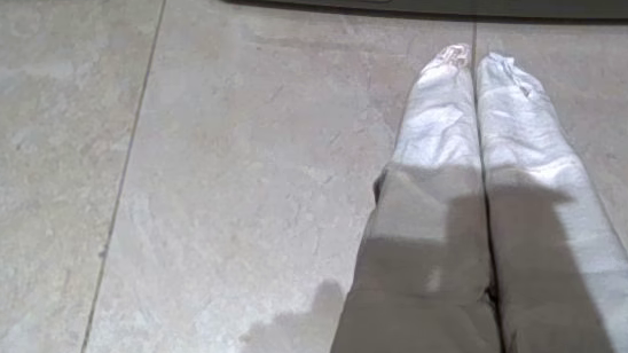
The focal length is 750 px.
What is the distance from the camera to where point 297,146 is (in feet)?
2.459

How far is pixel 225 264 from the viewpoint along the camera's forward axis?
0.719 meters

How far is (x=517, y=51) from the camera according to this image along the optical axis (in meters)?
0.759

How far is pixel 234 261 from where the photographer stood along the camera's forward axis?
0.719m

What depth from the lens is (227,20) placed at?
803mm

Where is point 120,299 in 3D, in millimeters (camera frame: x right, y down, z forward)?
(-172, 109, 719)

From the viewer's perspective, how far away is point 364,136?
74.6cm

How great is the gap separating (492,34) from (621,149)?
176 mm

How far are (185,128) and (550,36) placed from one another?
38.4 centimetres

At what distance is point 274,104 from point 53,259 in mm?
251

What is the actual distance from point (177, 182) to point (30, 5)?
0.260 meters

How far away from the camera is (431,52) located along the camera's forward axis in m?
0.770

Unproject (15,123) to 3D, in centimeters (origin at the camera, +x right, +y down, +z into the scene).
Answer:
(-29.2, -5.5, 78.5)

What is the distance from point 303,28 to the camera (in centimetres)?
79.2

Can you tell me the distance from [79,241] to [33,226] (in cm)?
4.7

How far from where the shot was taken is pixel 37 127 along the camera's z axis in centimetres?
78.1

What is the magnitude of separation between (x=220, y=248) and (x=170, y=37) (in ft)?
0.768

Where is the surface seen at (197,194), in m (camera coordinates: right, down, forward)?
(-0.109, 0.015, 0.743)
